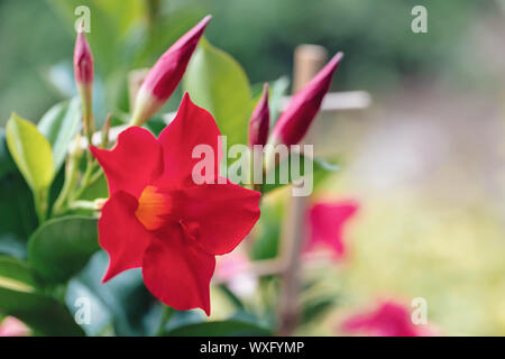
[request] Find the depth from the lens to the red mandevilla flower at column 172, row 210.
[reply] I'd estimate 12.4 inches.
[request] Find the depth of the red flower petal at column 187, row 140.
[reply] I'd estimate 12.3 inches.
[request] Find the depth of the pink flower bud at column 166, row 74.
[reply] I'd estimate 13.2 inches.
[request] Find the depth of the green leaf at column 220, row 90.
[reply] I'd estimate 14.7 inches.
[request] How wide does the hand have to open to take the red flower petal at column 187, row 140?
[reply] I'd put it at 1.1 inches.
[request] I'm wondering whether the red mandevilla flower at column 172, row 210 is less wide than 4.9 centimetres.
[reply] No.
